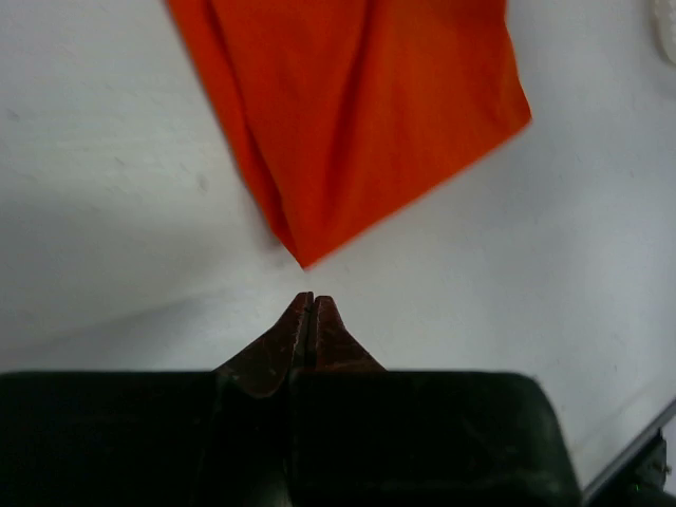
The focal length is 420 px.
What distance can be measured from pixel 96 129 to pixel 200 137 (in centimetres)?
4.0

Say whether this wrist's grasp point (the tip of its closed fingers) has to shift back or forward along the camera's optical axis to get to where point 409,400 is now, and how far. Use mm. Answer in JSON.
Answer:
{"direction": "back", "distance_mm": 117}

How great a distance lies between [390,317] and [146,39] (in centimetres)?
18.6

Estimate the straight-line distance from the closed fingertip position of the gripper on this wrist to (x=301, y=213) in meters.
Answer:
0.06

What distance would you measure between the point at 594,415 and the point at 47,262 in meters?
0.47

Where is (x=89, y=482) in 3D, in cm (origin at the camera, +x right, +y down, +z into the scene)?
(-1.7, 1.6, 2.9)

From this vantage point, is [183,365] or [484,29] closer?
[183,365]

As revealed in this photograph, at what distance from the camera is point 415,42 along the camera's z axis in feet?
0.73

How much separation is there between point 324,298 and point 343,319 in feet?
0.31

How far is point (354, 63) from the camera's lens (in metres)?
0.21

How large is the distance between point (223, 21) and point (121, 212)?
90mm

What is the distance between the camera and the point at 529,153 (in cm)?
30.9

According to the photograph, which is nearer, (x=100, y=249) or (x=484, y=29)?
(x=100, y=249)

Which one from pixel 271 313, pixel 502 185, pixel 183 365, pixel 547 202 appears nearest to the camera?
pixel 183 365

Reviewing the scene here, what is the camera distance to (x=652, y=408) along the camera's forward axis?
0.49 metres

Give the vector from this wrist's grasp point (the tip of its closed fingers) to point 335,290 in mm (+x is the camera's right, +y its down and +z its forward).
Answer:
(8, 1, 77)

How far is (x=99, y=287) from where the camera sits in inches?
6.51

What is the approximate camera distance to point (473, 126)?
0.822ft

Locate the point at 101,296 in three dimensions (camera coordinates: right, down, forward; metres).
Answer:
(-0.092, 0.016, 0.166)

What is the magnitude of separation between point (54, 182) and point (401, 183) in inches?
6.34

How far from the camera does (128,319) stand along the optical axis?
17.2 centimetres

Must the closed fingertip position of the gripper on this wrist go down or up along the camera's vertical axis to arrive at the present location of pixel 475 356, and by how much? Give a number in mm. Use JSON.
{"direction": "down", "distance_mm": 54}

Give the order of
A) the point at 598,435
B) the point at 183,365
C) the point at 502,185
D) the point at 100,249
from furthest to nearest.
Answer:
the point at 598,435 → the point at 502,185 → the point at 183,365 → the point at 100,249

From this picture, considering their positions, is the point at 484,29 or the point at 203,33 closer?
the point at 203,33

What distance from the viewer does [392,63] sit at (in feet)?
0.71

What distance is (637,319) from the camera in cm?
44.2

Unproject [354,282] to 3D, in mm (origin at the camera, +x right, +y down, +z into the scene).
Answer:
(14, 14, 232)
